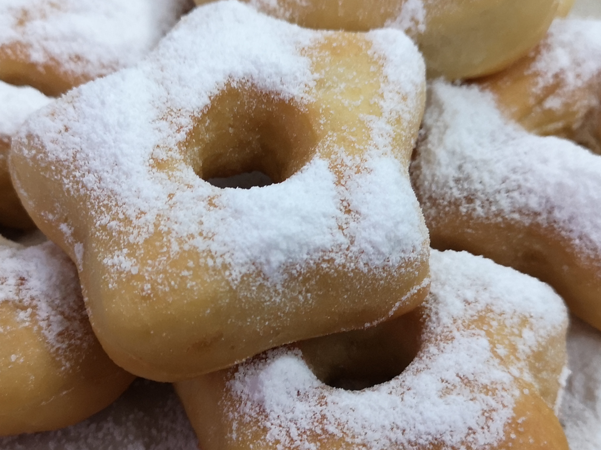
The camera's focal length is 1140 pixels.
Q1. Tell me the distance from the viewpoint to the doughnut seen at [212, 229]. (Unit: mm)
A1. 208 millimetres

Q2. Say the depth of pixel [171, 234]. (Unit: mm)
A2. 209 millimetres

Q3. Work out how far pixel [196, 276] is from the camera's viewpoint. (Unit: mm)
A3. 205 millimetres

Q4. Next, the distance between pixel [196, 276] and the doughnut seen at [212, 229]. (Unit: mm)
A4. 9 millimetres

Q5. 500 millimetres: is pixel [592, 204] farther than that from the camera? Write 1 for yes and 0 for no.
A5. 0

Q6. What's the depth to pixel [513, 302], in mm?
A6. 229 millimetres

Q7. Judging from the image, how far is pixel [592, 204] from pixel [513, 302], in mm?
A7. 30 millimetres

